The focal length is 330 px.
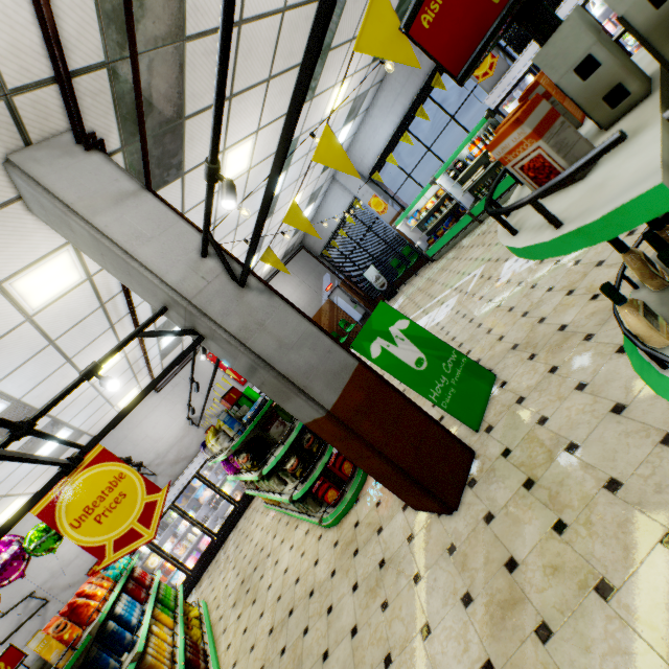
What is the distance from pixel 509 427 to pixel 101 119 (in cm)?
502

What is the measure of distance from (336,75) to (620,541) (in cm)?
847

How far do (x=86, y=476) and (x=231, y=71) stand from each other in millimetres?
4825

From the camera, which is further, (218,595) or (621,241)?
(218,595)

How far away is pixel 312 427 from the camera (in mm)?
3479

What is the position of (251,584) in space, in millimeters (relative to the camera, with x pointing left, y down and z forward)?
(1524, 4590, 6133)

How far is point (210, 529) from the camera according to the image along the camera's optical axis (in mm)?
10086

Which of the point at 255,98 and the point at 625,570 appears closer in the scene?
the point at 625,570

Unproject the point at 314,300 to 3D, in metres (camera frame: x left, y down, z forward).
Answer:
(0.95, -1.59, 15.63)

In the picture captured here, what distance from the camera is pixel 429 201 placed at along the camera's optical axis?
11039 mm

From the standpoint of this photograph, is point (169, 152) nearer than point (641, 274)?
No

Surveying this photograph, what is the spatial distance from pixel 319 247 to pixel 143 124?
13915 millimetres

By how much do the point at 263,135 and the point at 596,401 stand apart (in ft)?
21.0

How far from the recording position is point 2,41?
226 cm

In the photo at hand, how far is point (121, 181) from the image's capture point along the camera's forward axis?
3072 millimetres

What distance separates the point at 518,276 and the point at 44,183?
6124mm

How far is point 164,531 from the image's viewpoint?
993cm

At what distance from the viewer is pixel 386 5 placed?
121cm

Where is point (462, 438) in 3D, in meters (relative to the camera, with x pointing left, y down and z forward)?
(-1.47, 1.20, 3.85)

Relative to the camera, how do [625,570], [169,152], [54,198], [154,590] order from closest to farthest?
[625,570] < [54,198] < [169,152] < [154,590]

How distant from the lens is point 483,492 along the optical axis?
305 centimetres

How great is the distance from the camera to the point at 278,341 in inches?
122

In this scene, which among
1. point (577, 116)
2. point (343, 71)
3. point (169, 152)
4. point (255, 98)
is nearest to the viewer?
point (577, 116)
